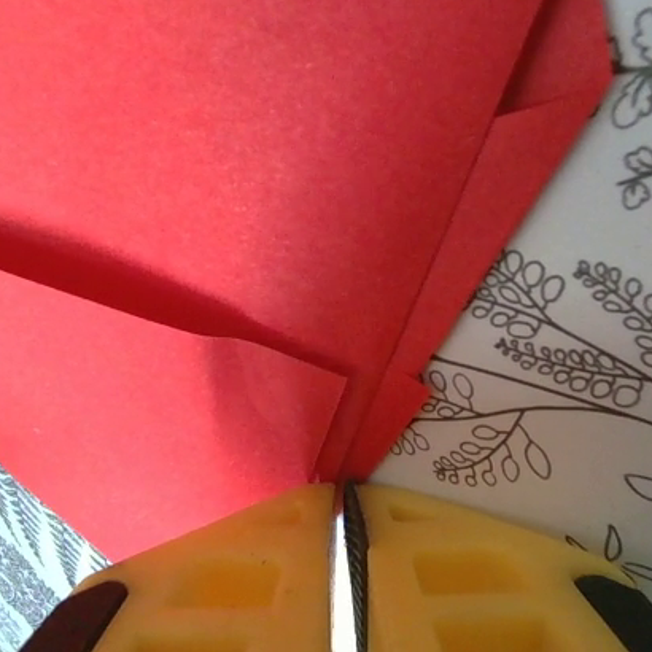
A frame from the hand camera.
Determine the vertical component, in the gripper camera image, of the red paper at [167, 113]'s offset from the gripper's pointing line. Just 58 mm up.
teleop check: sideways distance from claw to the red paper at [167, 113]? From here, 20 mm to the left.
